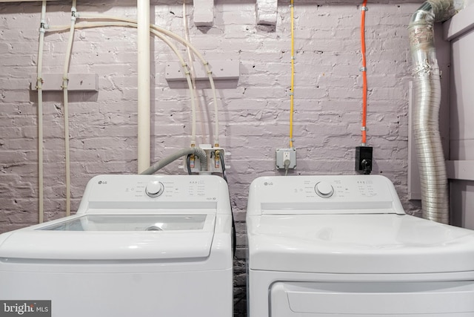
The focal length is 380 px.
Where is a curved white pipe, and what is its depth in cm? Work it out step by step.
Position in the image: (135, 25)
Endpoints: (50, 27), (189, 73)
Span in pixels = √((189 − 50)² + (73 − 27)²) = 146 px
Actual span ≈ 75.3 cm
Depth = focal length × actual span ÷ span in pixels = 380 × 75.3 ÷ 146 = 196.0 cm
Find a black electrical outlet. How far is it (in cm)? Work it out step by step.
Position in the image: (364, 159)
Endpoints: (363, 146), (364, 173)
Span in pixels = √((364 − 363)² + (173 − 146)²) = 27 px
Actual span ≈ 13.2 cm
Depth = focal length × actual span ÷ span in pixels = 380 × 13.2 ÷ 27 = 185.8 cm
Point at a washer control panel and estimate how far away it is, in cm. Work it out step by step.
Position in the image: (155, 188)
Endpoints: (86, 188), (227, 187)
Span in pixels = √((227 − 86)² + (188 − 187)²) = 141 px
Actual span ≈ 61.0 cm
Depth = focal length × actual span ÷ span in pixels = 380 × 61.0 ÷ 141 = 164.4 cm
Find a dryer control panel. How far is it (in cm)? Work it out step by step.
Position in the image: (324, 194)
Endpoints: (249, 194), (397, 194)
Span in pixels = 397 − 249 = 148 px
Actual span ≈ 64.1 cm
Depth = focal length × actual span ÷ span in pixels = 380 × 64.1 ÷ 148 = 164.6 cm
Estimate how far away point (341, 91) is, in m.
1.983
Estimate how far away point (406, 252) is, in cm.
111.8
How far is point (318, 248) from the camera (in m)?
1.135
